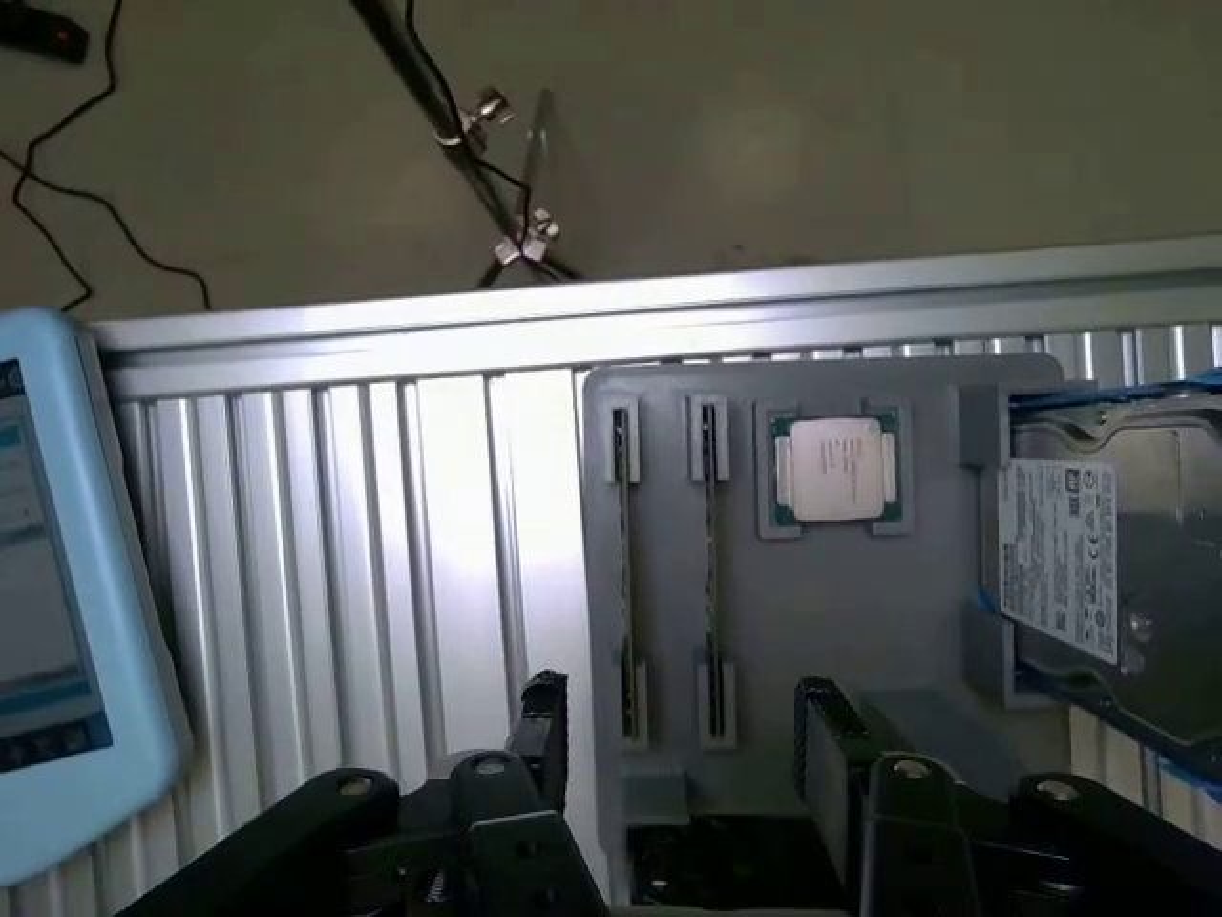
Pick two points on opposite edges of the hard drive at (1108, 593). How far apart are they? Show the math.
True size ≈ 10.3 cm
Endpoints: (1108, 392), (1108, 721)
Size in the image = 721 - 392 = 329 px
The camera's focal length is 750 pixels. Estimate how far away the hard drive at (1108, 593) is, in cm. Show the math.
Distance from the camera = focal length × true size / size in the image = 750 × 10.3 / 329 = 23.5 cm
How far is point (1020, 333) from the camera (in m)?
0.326
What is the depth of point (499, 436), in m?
0.334
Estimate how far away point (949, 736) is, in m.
0.273
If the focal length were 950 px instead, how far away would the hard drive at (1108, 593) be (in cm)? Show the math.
Distance from the camera = focal length × true size / size in the image = 950 × 10.3 / 329 = 29.7 cm
